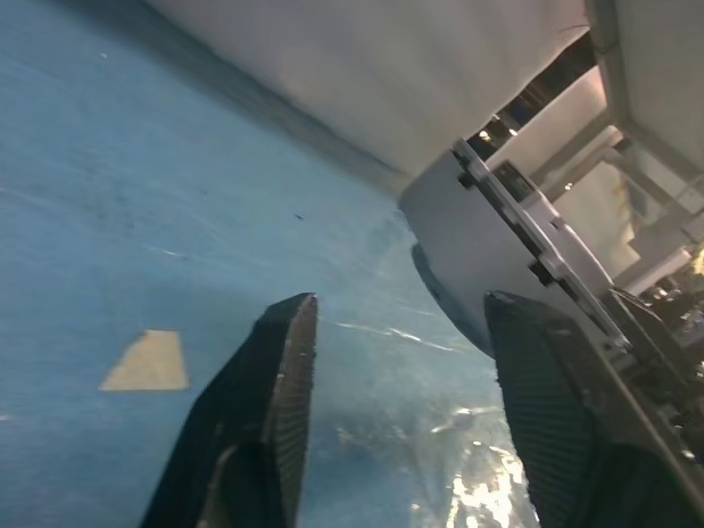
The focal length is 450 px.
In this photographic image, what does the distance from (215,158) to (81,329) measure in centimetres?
20.3

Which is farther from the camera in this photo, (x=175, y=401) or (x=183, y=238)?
(x=183, y=238)

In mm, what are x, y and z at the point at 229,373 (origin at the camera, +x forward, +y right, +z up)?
(74, -20, -18)

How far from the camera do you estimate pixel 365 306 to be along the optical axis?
1.041 feet

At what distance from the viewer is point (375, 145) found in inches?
33.52

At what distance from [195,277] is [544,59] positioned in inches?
33.37

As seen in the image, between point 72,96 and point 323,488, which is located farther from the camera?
point 72,96

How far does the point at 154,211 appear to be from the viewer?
221 mm

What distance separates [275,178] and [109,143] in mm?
162

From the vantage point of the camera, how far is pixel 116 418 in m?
0.131

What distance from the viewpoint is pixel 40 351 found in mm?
130

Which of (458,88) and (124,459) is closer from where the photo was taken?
(124,459)

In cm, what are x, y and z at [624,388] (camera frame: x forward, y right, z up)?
(6.5, 4.1, -1.9)

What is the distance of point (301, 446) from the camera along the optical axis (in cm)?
7.6

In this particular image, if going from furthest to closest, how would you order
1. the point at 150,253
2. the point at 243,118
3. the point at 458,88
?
the point at 458,88 > the point at 243,118 > the point at 150,253

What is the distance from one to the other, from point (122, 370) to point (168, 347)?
2.2cm

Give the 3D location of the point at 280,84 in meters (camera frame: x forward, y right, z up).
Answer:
(0.657, -0.105, 0.264)

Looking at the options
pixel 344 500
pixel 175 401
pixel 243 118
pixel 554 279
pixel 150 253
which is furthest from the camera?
pixel 243 118

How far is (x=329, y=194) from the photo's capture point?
1.519 ft

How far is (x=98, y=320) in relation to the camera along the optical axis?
0.498ft

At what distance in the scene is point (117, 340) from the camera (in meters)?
0.151

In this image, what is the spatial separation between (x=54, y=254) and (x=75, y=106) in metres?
0.124

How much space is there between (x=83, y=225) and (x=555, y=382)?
18.2 centimetres
